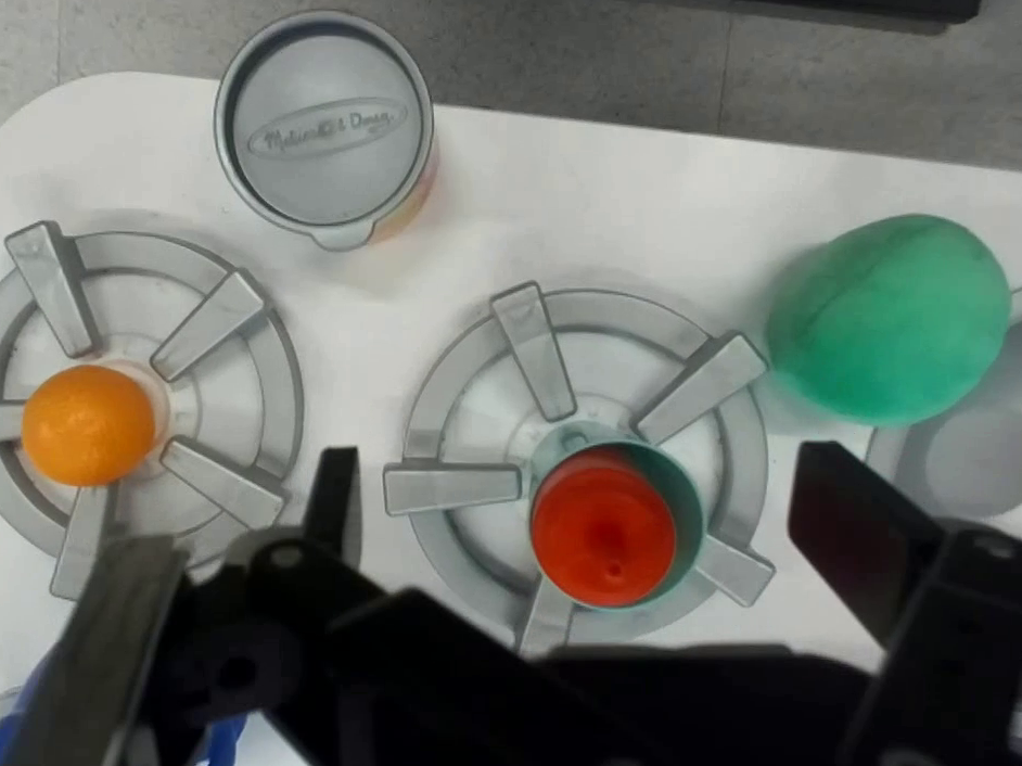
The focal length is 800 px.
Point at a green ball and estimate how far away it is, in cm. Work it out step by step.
Position in the image: (893, 320)
Opposite edges: (824, 246), (959, 402)
Span in the image = sqrt((959 - 824)^2 + (402 - 246)^2) = 206 px
Actual span: about 6.4 cm
Distance = focal length * actual span / span in the image = 800 * 6.4 / 206 = 24.9 cm
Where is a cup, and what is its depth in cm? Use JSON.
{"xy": [686, 503], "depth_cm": 21.6}
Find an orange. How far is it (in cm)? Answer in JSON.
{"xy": [88, 423], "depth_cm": 26.7}
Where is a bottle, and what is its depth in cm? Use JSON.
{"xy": [605, 533], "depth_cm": 20.3}
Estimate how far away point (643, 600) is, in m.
0.214
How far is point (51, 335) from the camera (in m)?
0.310
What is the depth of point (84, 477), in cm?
27.4
